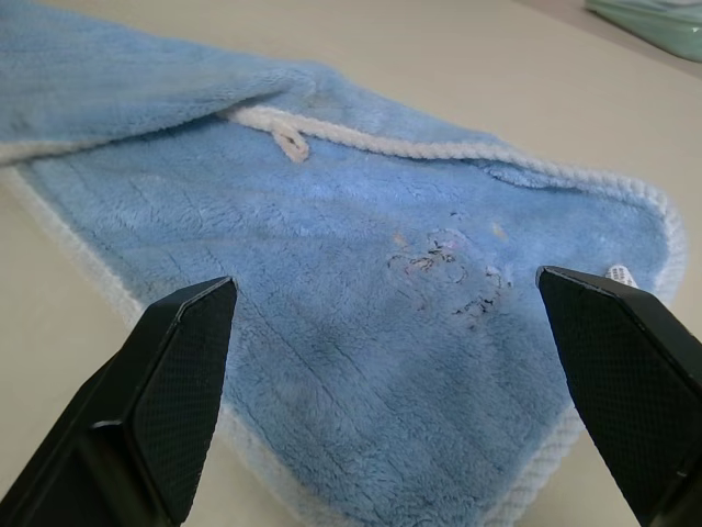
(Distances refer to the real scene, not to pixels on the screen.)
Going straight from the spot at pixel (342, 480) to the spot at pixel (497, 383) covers 6.5 cm.
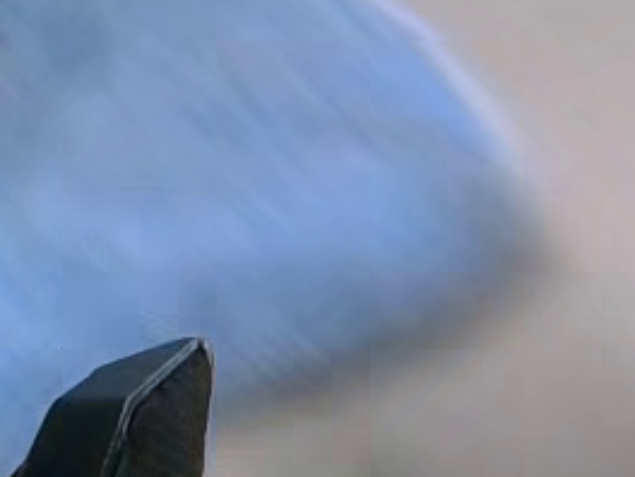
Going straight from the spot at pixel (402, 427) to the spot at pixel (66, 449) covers 9.9 cm.
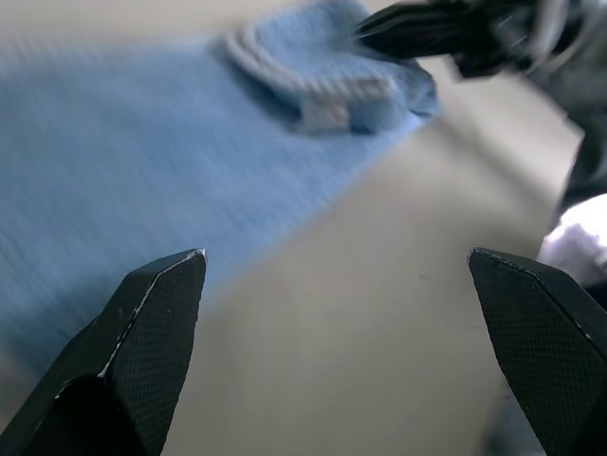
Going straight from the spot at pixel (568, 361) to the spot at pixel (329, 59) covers 22.6 cm.
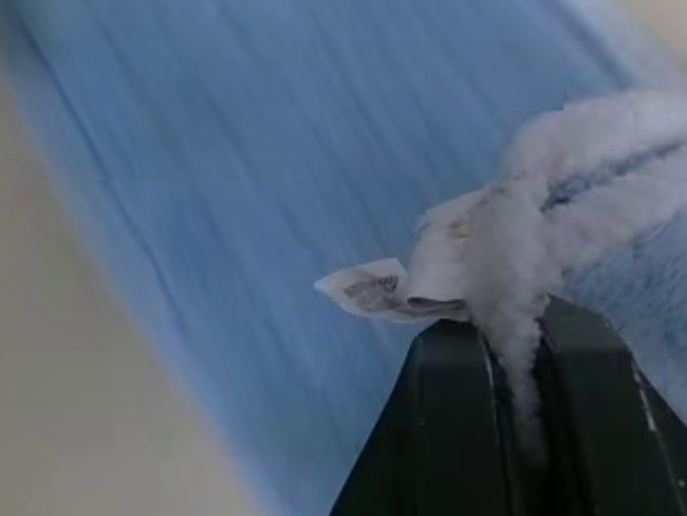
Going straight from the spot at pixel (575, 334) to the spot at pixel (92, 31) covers 14.6 cm.
